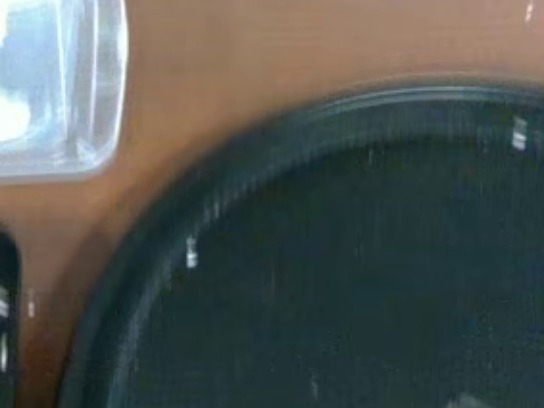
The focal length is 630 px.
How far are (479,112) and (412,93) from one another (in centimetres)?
3.7

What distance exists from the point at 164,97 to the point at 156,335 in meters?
0.149

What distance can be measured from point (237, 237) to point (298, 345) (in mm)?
57

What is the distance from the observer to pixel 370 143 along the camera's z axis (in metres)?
0.333

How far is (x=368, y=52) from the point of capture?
38.8cm

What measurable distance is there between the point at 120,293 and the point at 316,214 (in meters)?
0.102

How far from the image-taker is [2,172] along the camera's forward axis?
0.288 meters

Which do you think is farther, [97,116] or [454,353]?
[97,116]

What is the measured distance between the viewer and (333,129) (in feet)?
1.070

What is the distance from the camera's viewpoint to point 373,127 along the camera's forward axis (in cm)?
33.5

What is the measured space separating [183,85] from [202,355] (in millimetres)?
166

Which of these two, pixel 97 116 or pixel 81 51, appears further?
pixel 81 51

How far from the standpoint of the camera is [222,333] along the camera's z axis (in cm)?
25.3

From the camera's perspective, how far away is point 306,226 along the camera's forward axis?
29.4cm

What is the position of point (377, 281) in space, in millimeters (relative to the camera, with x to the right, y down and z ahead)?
(43, 33, 281)

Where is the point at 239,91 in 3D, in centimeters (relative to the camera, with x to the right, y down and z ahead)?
(-1.9, -6.3, 35.3)

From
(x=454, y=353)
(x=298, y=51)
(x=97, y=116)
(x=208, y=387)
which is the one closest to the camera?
(x=208, y=387)

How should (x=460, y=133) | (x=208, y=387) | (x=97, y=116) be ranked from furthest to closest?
(x=460, y=133) → (x=97, y=116) → (x=208, y=387)

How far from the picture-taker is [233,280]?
0.887 feet

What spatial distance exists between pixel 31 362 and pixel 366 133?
0.650 ft

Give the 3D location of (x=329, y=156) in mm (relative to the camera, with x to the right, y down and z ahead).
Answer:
(27, -23, 323)

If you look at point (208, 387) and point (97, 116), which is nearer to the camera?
point (208, 387)

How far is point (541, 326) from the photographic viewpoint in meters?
0.278
